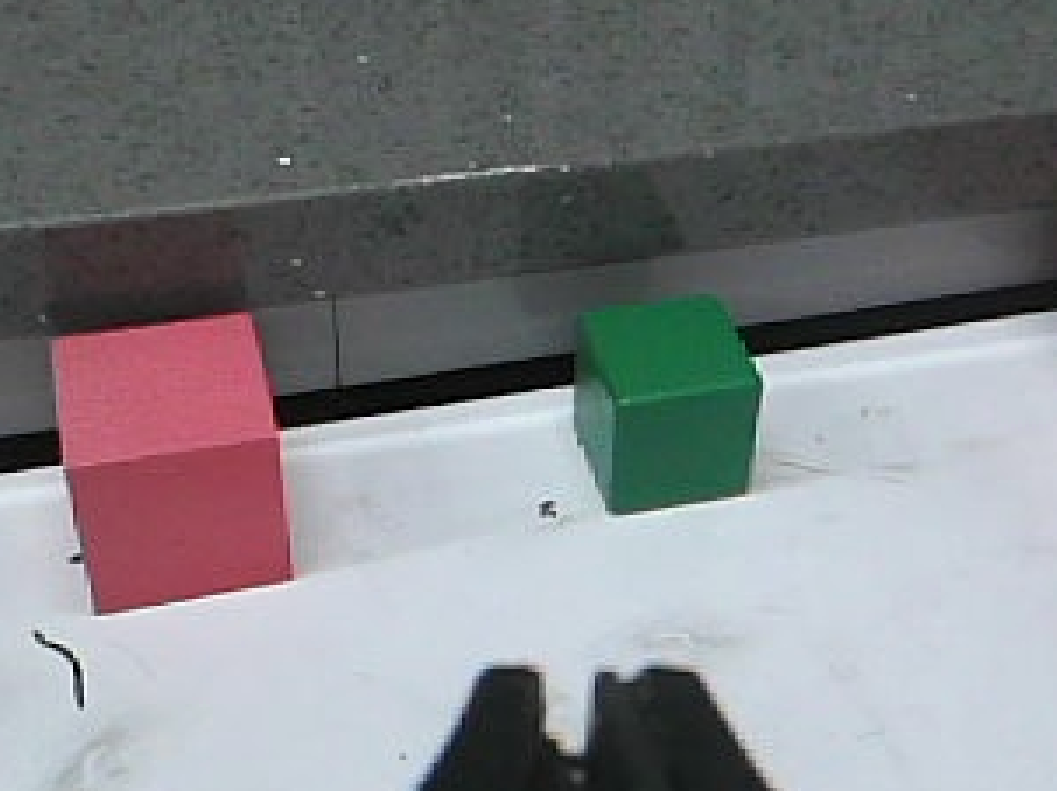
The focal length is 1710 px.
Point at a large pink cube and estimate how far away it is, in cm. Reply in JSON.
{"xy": [166, 407], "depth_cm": 49.4}
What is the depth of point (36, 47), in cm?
57.9
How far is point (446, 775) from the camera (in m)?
0.103
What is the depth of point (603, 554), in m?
0.541
